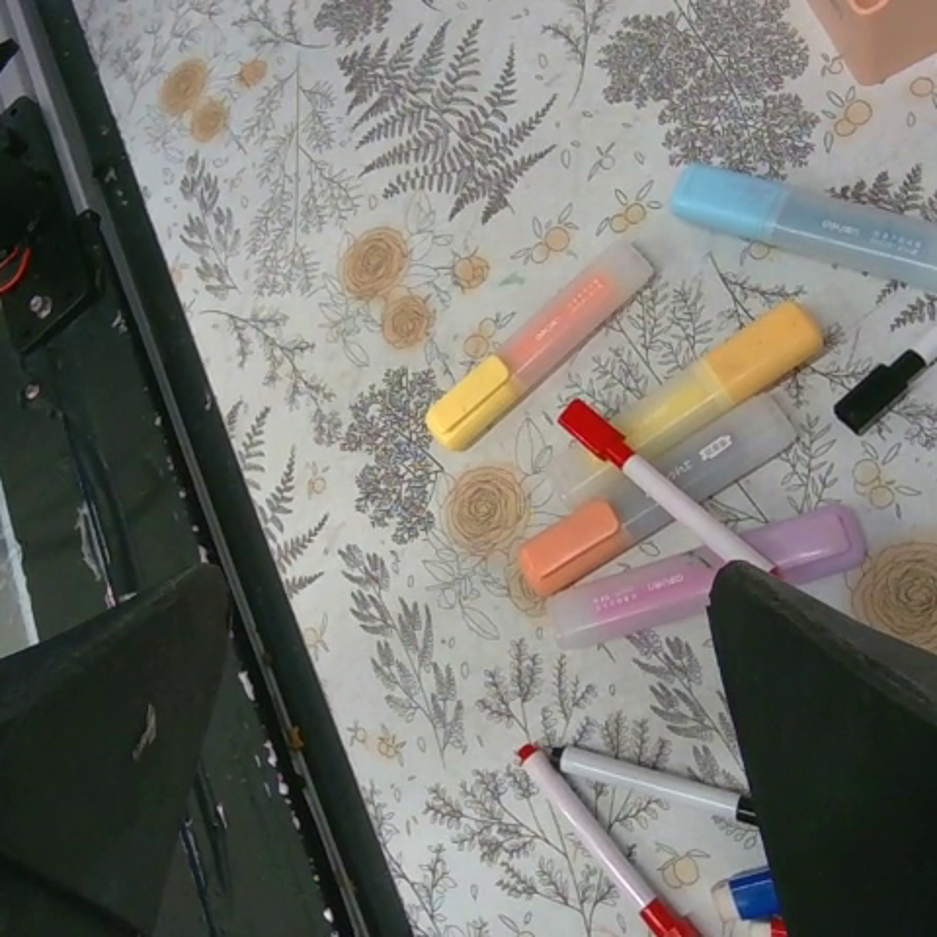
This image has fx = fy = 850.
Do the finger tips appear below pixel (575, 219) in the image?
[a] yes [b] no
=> [a]
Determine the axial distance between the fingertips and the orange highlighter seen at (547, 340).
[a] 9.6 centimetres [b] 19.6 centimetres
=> [b]
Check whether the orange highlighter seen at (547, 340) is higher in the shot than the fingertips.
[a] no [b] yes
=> [b]
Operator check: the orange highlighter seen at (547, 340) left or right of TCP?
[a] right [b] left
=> [a]
